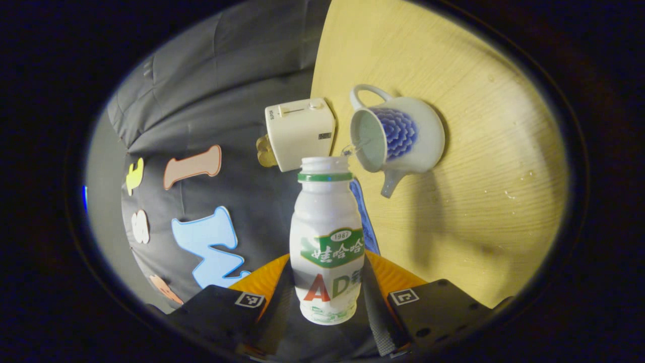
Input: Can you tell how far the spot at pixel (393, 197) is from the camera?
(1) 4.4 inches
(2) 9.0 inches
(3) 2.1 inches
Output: (2) 9.0 inches
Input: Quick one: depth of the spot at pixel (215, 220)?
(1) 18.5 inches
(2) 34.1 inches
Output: (1) 18.5 inches
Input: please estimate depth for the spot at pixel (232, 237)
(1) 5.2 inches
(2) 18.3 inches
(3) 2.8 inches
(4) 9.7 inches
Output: (2) 18.3 inches
